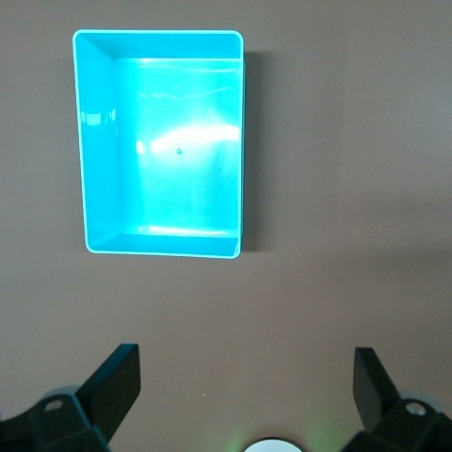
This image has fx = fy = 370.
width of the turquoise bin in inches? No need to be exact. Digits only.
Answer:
10
